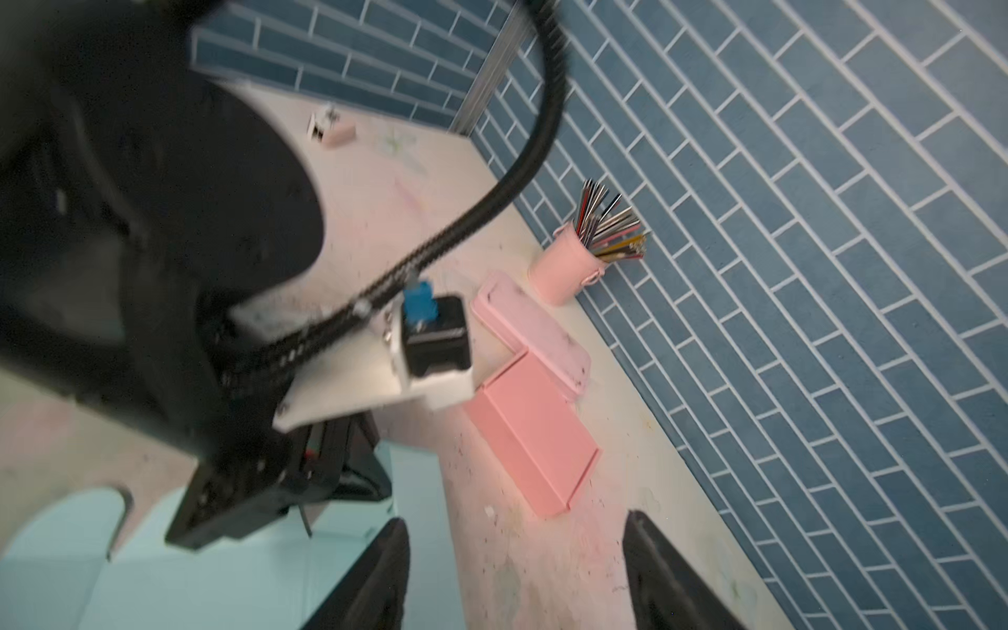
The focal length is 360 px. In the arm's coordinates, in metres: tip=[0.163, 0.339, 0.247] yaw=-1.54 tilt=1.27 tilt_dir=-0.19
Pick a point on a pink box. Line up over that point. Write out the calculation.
Pink box: pixel (544, 447)
Spot straight below the gripper: (307, 618)
Error right in the picture ≈ 0.185 m
Error up in the picture ≈ 0.144 m
Picture right, in the arm's axes = (cos(yaw), sin(yaw)) = (cos(-1.54), sin(-1.54)) = (0.031, -1.000)
Picture up, in the arm's axes = (-sin(yaw), cos(yaw)) = (1.000, 0.031)
Move = error right * picture right + error up * picture up = 0.185 * (0.031, -1.000) + 0.144 * (1.000, 0.031) = (0.150, -0.181) m
Target = tip + move = (0.163, 0.339) + (0.150, -0.181) = (0.313, 0.158) m
Length of the move = sqrt(0.150^2 + (-0.181)^2) = 0.235 m
Lined up to begin with (within 0.02 m)? 0.235 >= 0.02, so no
